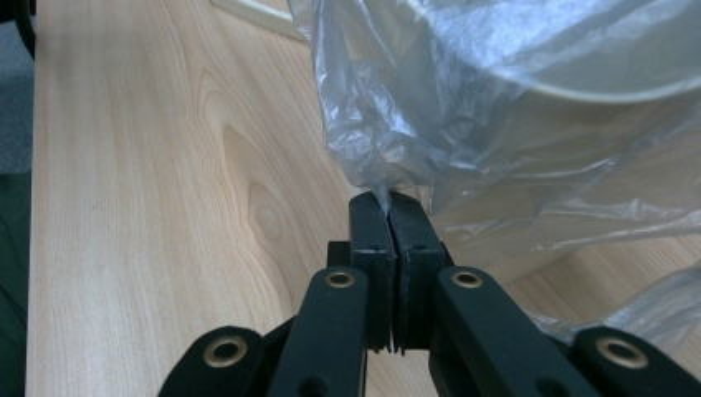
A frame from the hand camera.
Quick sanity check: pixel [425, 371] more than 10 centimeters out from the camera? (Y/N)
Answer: Y
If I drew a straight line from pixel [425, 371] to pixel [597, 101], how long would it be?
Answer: About 14.0 centimeters
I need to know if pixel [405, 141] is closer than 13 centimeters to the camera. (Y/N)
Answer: Y
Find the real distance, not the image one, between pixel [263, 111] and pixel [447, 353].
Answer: About 23.3 centimeters
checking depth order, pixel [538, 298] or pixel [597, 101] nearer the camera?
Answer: Pixel [597, 101]
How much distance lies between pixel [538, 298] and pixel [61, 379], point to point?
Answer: About 23.7 centimeters
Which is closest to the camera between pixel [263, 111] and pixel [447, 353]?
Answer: Pixel [447, 353]
